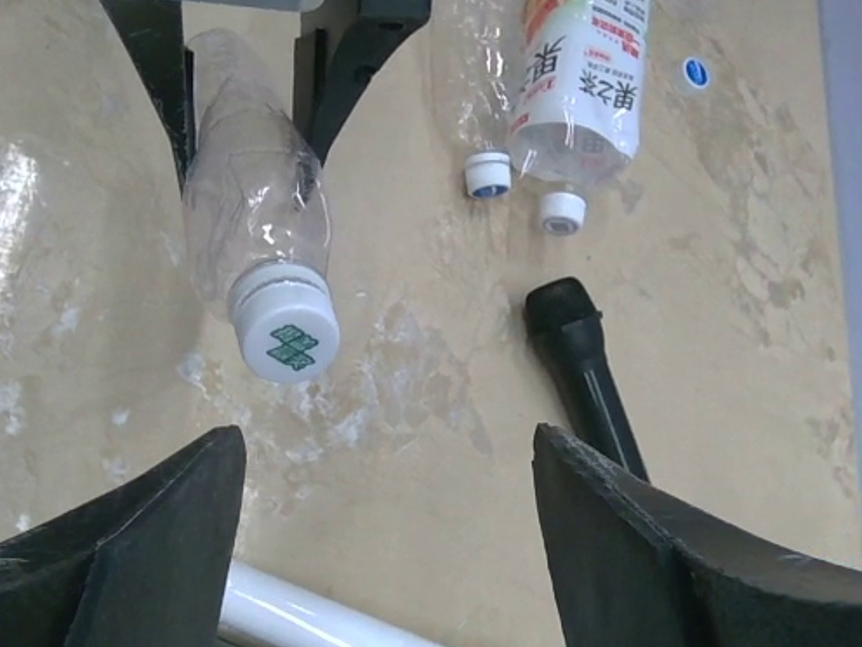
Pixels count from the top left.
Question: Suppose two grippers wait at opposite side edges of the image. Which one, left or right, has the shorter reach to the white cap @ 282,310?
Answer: left

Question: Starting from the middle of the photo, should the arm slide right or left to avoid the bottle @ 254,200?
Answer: right

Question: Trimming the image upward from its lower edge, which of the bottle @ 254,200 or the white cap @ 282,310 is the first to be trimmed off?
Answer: the white cap

